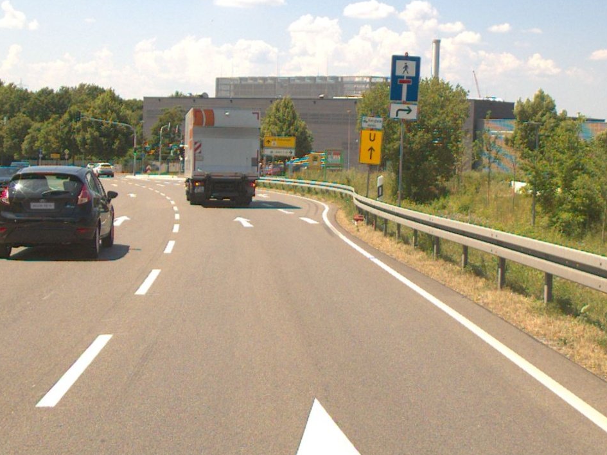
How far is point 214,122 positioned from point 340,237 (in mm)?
16312

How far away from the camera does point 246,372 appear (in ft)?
25.8

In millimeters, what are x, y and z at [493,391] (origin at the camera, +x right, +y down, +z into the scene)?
(1313, 1080, 7229)

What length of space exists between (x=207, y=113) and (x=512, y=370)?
30.6 meters

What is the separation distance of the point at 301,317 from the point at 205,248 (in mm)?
9101

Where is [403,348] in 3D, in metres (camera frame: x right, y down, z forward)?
(0.85, 0.98, 8.91)

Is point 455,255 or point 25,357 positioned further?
point 455,255

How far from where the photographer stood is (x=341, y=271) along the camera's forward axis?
15298mm

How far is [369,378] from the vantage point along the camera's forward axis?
7.72 m

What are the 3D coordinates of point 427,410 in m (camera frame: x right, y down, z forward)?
(0.80, 1.12, 6.77)

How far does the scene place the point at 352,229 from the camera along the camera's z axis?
25.5m

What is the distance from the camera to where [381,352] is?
871 centimetres

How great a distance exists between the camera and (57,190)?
642 inches

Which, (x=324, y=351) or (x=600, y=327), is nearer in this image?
(x=324, y=351)

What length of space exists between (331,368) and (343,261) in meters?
9.04

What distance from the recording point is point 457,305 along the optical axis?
11.7m

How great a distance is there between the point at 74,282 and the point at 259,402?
24.1 feet

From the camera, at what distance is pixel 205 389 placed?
23.7 feet

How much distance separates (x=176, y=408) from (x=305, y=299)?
209 inches

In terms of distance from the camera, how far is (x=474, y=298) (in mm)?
12451

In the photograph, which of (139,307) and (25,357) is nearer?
(25,357)

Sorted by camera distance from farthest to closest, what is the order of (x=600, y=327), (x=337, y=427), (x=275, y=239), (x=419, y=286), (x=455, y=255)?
(x=275, y=239)
(x=455, y=255)
(x=419, y=286)
(x=600, y=327)
(x=337, y=427)

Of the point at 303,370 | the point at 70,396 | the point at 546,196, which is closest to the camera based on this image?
the point at 70,396
